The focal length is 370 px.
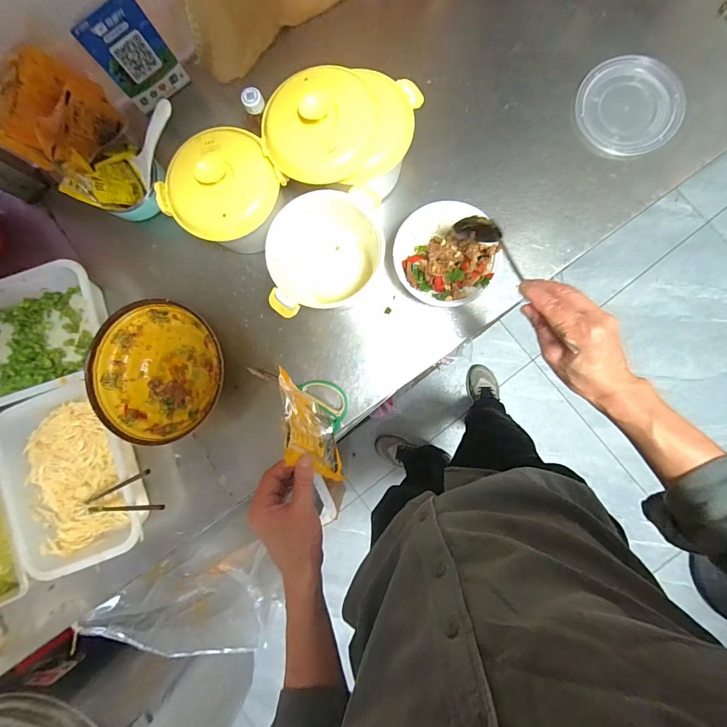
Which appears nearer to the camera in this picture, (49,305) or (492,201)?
(492,201)

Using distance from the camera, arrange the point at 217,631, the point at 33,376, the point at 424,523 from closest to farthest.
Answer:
the point at 424,523
the point at 33,376
the point at 217,631

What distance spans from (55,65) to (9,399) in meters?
0.537

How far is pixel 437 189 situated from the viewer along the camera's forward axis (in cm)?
63.9

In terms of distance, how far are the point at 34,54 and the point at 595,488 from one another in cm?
175.5

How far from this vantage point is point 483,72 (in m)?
0.664

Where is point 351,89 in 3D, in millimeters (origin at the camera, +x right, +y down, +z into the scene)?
(-16, -379, 498)

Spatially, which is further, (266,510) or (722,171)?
(722,171)

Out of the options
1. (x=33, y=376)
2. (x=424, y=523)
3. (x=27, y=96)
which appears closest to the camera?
(x=424, y=523)

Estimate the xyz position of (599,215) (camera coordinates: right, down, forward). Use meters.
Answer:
(0.404, -0.255, 0.625)

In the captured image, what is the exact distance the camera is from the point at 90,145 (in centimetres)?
61.7

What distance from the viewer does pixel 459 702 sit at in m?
0.223

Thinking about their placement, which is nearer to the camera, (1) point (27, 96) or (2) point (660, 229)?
(1) point (27, 96)

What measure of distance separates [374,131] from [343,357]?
348 millimetres

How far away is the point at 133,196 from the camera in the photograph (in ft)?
2.058

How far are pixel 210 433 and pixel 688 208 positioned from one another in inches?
70.20

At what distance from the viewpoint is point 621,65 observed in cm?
61.0

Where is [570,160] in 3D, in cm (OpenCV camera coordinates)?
(36.1, -35.4, 63.0)

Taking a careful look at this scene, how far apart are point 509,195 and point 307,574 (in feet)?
2.097

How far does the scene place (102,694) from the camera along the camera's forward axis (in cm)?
74.0

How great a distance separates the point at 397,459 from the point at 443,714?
3.652 ft

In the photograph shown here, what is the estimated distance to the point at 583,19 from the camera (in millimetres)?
644

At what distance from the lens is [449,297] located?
0.587 meters
